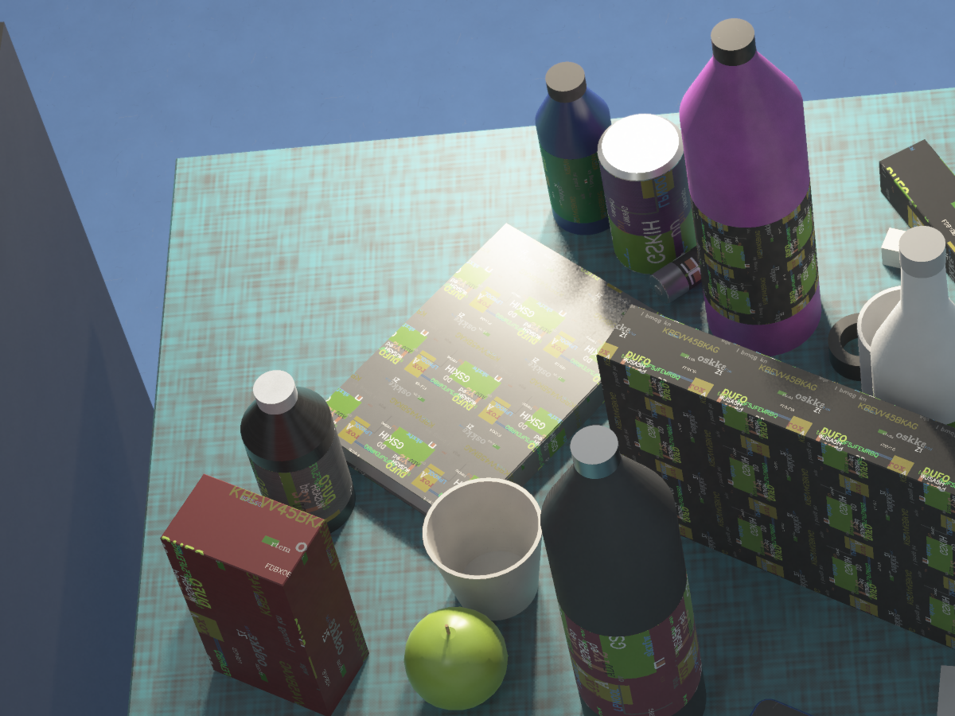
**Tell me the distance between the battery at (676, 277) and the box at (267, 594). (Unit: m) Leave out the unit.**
0.46

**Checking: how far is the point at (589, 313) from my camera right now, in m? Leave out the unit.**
2.34

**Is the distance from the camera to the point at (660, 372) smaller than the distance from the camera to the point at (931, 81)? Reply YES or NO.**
YES.

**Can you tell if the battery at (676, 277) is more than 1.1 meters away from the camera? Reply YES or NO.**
YES.

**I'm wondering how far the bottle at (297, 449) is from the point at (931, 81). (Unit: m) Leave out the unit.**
1.62

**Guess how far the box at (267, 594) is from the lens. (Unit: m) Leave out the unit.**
2.07

